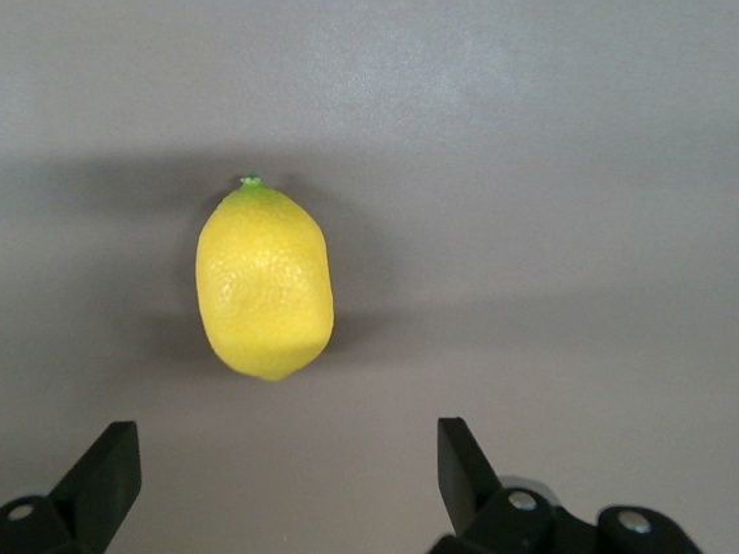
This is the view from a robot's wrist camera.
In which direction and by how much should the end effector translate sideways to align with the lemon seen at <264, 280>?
Should be 1.3 cm to the left.

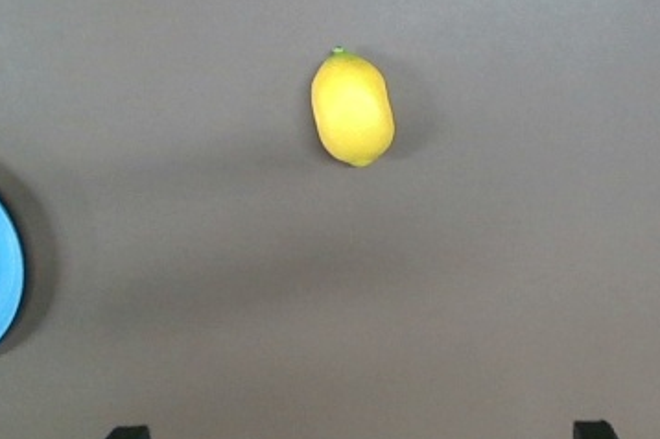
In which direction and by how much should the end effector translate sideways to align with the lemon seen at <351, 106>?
Should be 3.1 cm to the left.

